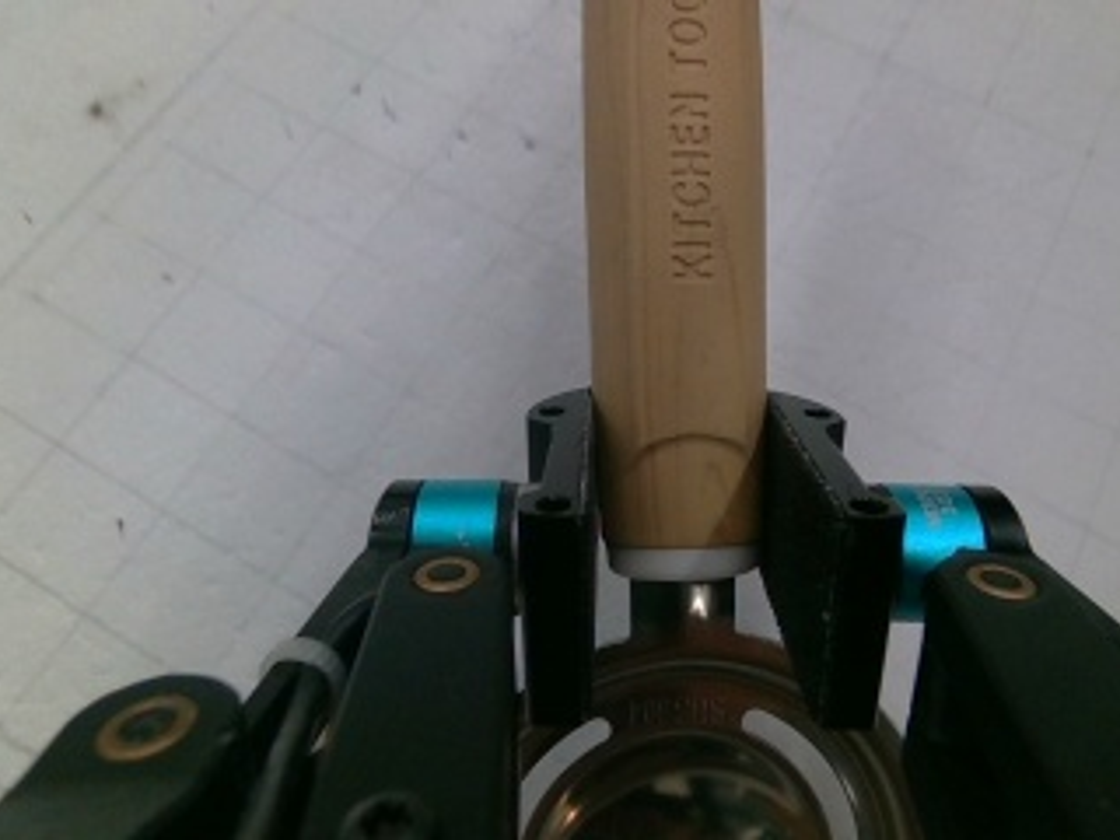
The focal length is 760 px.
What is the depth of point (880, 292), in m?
0.149
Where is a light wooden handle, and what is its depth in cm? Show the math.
Position in the image: (673, 120)
Edges: (593, 290), (761, 290)
Span in pixels = 761 − 593 = 168 px
Physical span ≈ 2.1 cm
Distance from the camera = focal length × physical span ÷ span in pixels = 760 × 2.1 ÷ 168 = 9.5 cm
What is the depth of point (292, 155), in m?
0.153
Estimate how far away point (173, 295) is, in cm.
14.2
